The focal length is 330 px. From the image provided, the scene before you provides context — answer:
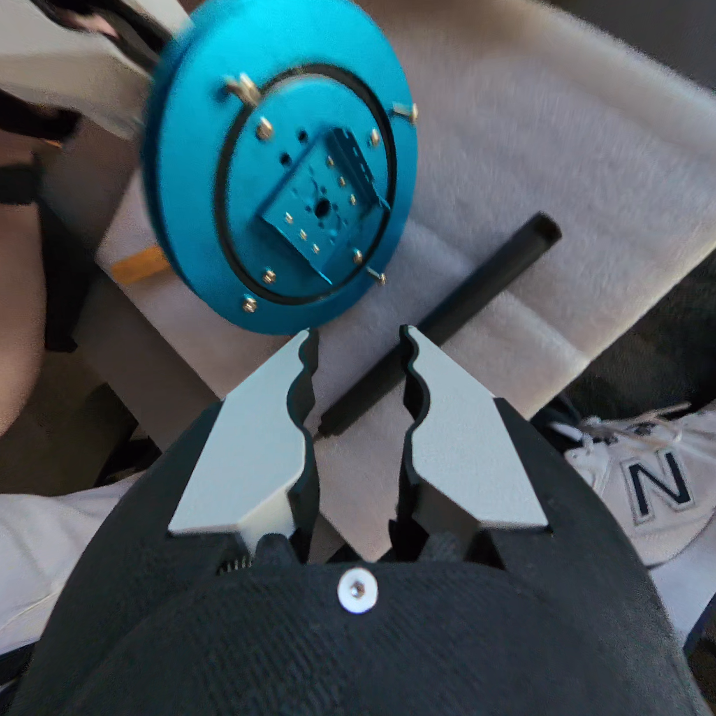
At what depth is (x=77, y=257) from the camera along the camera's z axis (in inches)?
10.39

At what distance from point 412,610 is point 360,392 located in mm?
140

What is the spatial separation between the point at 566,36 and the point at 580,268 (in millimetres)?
108

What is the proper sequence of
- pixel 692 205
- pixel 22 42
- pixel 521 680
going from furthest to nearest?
pixel 692 205 → pixel 22 42 → pixel 521 680

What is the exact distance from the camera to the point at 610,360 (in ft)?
2.43

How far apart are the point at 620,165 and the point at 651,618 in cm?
17.8

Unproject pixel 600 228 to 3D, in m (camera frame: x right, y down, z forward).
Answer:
(0.113, -0.061, 0.153)

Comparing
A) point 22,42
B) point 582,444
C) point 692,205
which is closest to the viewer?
point 22,42

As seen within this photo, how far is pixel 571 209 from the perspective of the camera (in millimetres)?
157

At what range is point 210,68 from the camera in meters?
0.09

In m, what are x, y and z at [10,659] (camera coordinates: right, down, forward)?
(-0.215, 0.186, 0.207)

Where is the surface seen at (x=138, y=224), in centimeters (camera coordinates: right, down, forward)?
(-16.6, -10.1, 25.5)

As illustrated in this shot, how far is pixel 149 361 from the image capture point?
0.865ft

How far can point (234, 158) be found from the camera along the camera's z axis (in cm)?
10.5

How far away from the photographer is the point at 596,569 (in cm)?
5.5

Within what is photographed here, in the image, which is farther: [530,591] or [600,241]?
[600,241]

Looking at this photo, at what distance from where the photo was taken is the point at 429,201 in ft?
0.59

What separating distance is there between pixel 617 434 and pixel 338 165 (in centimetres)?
29.0

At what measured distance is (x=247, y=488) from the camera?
0.229 ft

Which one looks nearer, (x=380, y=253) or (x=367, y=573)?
(x=367, y=573)

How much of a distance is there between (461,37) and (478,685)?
0.24 m

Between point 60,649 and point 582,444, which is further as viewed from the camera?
point 582,444

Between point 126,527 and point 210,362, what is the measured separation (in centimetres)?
18.9
